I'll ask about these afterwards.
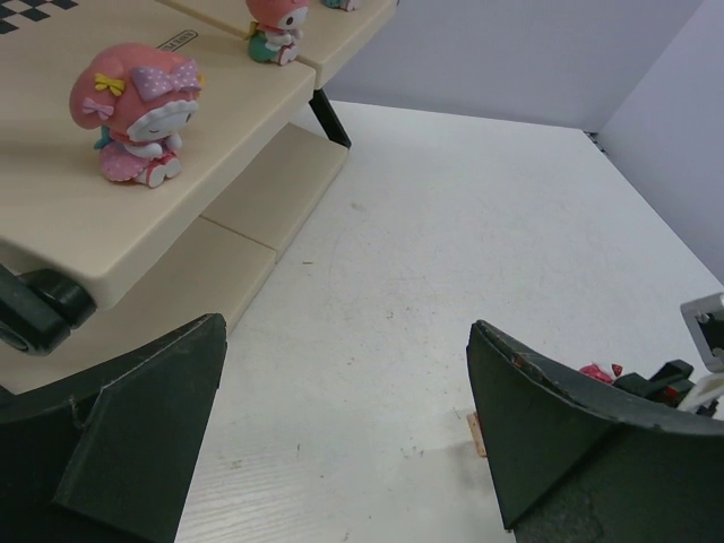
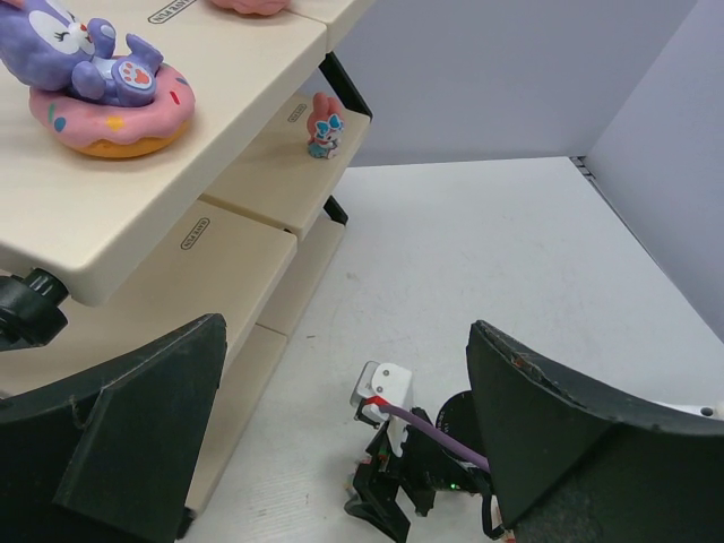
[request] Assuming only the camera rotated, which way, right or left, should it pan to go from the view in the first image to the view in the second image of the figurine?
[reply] left
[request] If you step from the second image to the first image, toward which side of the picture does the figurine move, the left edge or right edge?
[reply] left edge
